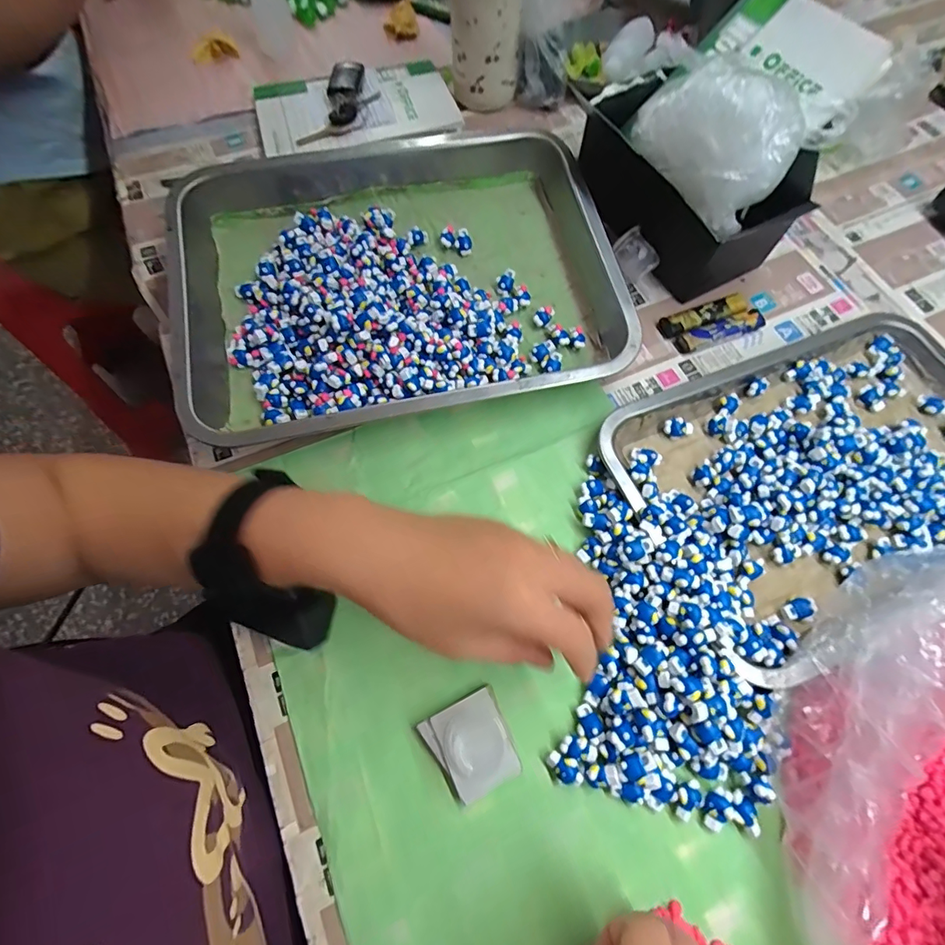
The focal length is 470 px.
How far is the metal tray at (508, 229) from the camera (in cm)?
39.4
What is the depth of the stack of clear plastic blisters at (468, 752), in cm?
27.6
